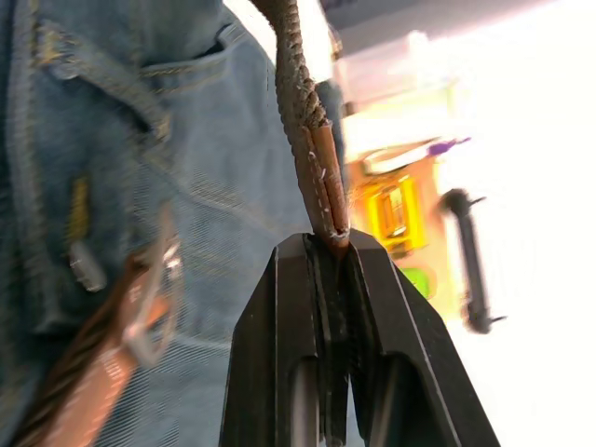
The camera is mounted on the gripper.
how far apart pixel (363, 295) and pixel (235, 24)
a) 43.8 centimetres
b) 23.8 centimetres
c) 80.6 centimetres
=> b)
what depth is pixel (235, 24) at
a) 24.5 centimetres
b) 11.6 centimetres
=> a)
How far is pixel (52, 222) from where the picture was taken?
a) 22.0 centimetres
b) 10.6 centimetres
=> b)
